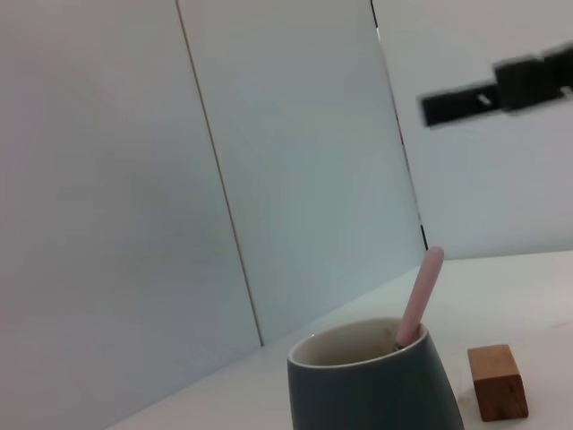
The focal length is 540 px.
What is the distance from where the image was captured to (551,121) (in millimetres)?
686

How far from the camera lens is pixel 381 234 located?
0.78m

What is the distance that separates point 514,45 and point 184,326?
1.743 feet

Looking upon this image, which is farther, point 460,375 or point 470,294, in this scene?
point 470,294

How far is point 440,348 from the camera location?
478mm

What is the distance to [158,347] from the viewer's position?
1.700 ft

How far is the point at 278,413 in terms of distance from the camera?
42.4cm

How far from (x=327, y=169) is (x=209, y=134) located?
186mm

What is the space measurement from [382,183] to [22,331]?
0.52 m

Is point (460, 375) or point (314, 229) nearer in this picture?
point (460, 375)

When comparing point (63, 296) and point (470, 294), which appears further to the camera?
point (470, 294)

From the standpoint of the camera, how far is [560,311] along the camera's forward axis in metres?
0.49

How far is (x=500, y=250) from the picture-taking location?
767 millimetres

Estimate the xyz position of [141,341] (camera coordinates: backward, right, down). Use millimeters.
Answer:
(-508, -128, 115)

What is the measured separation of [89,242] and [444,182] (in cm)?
52.4

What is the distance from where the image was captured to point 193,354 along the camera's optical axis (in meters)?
0.54

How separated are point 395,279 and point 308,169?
0.22 metres

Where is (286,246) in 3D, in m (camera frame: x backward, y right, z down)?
(-0.648, 0.008, 0.035)

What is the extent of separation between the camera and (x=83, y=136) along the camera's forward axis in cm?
49.2

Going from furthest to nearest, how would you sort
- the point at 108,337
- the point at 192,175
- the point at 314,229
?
the point at 314,229, the point at 192,175, the point at 108,337

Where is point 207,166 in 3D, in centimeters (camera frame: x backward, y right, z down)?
(-58.2, -7.8, -5.5)

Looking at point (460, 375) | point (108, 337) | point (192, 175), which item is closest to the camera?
point (460, 375)

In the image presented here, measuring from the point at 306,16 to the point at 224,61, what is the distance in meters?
0.17
